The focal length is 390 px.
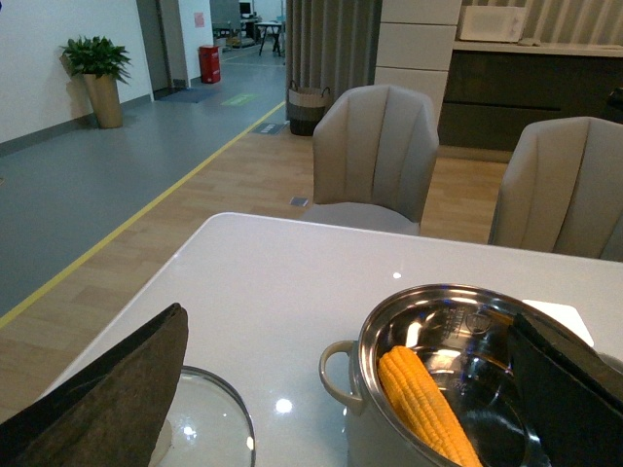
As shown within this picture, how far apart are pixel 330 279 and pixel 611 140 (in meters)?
0.966

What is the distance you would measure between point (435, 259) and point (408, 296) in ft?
1.205

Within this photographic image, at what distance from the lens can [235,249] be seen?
802mm

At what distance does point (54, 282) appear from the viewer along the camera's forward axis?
72.44 inches

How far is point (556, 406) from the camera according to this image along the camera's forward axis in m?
0.083

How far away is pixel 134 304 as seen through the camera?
64.9cm

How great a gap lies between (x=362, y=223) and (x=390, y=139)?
1.129 feet

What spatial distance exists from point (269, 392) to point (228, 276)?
0.272m

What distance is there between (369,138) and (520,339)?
5.017 ft

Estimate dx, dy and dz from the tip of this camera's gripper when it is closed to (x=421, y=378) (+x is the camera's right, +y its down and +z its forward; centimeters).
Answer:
(10.2, 11.7, 28.5)

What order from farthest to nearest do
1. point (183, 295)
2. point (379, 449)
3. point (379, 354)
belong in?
point (183, 295) → point (379, 354) → point (379, 449)

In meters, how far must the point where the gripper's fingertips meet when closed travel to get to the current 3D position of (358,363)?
0.298

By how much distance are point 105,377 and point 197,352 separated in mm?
529

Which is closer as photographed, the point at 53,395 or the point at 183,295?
the point at 53,395

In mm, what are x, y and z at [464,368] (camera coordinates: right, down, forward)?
(182, 151, 456)

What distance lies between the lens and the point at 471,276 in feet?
2.438

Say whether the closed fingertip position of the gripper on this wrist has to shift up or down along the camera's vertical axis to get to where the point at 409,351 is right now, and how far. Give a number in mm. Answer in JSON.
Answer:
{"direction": "down", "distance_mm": 102}

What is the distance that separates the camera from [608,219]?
3.784 feet

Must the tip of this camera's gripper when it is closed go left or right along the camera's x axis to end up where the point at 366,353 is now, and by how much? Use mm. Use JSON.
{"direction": "right", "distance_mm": 47}

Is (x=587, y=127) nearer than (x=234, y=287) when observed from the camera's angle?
No

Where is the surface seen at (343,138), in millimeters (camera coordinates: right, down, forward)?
(132, -407, 1560)

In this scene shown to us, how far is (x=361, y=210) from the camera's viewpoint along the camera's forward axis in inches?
64.04

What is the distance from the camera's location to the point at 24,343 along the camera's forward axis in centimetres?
152.5

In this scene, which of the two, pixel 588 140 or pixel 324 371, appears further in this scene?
pixel 588 140

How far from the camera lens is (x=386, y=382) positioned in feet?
1.297

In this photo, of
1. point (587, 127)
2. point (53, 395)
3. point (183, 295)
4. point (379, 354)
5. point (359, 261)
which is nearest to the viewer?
point (53, 395)

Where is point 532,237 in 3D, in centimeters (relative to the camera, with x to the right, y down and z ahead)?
(69.9, -0.7, 121.2)
